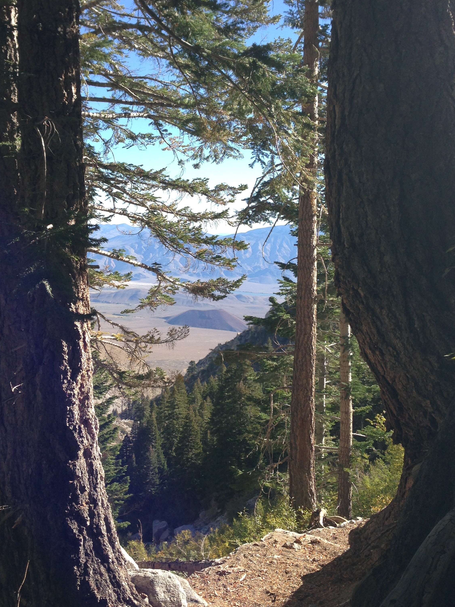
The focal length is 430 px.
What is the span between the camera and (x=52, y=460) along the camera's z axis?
3051 millimetres

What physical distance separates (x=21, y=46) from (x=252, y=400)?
1293 cm

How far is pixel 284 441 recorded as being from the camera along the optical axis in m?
9.48

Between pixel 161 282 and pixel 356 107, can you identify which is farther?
pixel 161 282

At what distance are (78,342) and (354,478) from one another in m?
8.20

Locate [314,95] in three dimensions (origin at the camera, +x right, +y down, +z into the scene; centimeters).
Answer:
(83, -199, 410)

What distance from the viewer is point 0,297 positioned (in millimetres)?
3145

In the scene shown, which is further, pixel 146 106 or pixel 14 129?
pixel 146 106

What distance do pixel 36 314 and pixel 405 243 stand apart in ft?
7.91

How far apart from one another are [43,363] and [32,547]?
49.4 inches

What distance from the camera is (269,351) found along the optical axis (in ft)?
29.9

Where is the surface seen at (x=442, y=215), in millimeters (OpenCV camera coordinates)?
(1036, -426, 2076)

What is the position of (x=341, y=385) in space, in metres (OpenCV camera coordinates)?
(2.56, 1.83, 9.72)

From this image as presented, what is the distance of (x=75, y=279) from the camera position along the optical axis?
10.7 feet

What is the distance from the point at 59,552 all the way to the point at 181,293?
16.0 feet

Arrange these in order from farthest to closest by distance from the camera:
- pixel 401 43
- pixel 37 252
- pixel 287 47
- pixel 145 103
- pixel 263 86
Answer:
1. pixel 287 47
2. pixel 145 103
3. pixel 263 86
4. pixel 37 252
5. pixel 401 43

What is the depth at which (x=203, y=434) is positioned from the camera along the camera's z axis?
32.7 m

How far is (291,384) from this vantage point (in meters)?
8.90

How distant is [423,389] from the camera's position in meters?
2.13

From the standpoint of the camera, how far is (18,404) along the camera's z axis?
3.10 metres

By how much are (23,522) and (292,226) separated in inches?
355

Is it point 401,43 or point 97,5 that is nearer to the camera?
point 401,43

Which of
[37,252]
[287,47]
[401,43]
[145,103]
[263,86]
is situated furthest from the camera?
[287,47]
